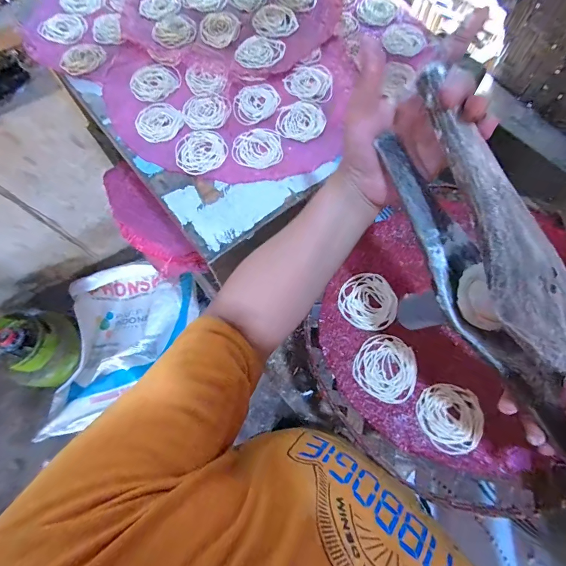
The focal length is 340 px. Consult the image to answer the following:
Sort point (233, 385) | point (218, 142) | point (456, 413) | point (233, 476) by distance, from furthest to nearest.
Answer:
1. point (218, 142)
2. point (456, 413)
3. point (233, 385)
4. point (233, 476)

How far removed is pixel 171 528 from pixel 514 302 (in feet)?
0.776

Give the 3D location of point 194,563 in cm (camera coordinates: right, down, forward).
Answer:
(-4.5, 14.5, 17.9)

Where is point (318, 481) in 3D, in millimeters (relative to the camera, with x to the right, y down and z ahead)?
(28, 155, 268)

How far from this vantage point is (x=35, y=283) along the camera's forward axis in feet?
4.130

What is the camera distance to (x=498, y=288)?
8.43 inches

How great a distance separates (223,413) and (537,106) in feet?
2.679

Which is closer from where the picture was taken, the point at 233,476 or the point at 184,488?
the point at 184,488

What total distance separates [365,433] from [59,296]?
140.2 centimetres

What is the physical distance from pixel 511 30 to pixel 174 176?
0.699 metres

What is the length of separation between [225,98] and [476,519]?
2.419 ft

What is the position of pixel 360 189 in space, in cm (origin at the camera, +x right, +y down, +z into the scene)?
(6.8, -8.2, 29.2)

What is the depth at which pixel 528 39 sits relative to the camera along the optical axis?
61.4cm

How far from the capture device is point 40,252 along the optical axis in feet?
3.804

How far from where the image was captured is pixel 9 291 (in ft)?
3.986

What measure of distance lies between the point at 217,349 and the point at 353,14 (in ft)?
1.977

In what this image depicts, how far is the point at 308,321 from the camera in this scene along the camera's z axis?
41.9 cm

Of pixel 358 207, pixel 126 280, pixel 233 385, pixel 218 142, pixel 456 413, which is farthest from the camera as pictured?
pixel 126 280

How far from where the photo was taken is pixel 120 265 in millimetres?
1376

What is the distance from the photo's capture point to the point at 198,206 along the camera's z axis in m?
0.439

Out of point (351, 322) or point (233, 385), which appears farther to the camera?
point (351, 322)

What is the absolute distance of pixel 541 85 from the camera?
2.081 feet
